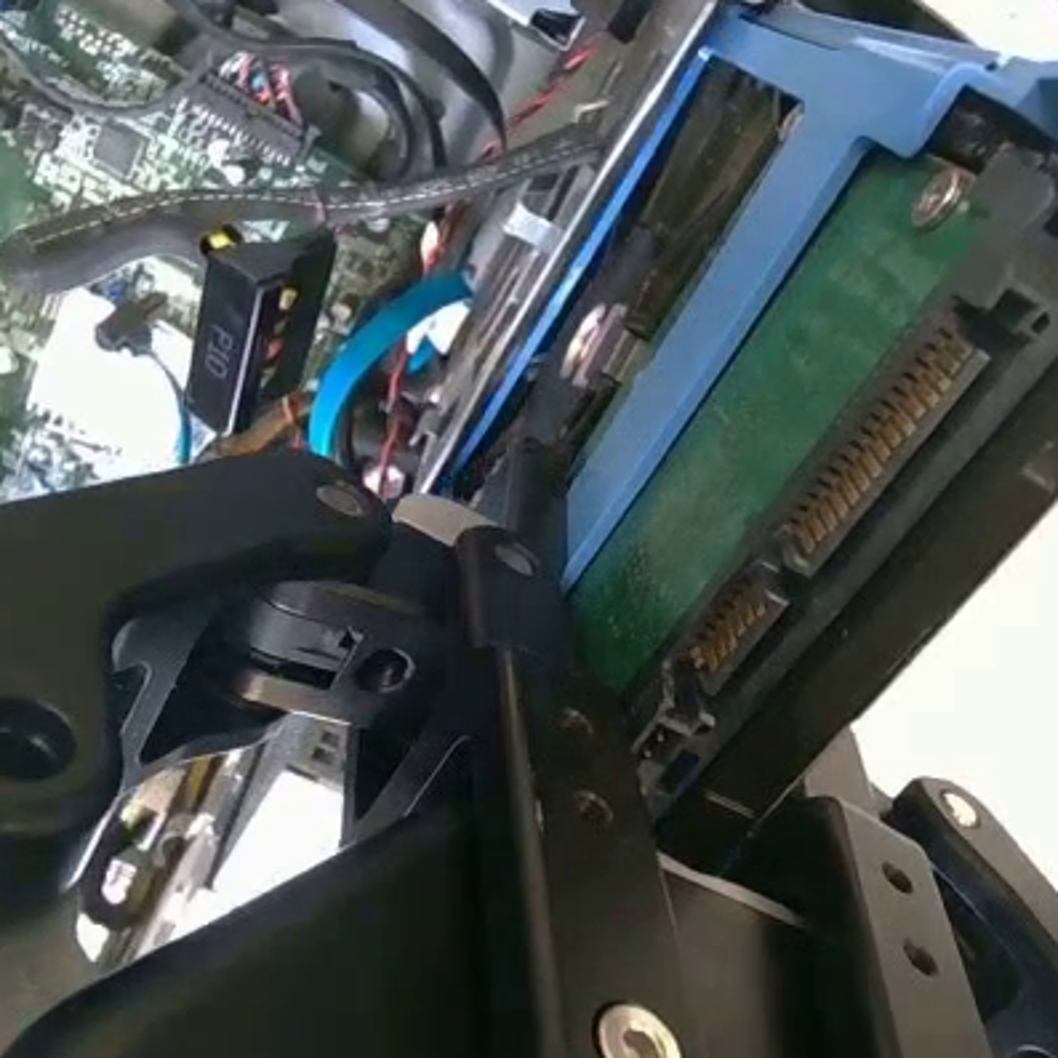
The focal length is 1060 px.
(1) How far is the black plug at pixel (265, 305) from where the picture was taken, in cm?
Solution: ~11.9 cm
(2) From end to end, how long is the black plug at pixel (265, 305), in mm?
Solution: ~23 mm
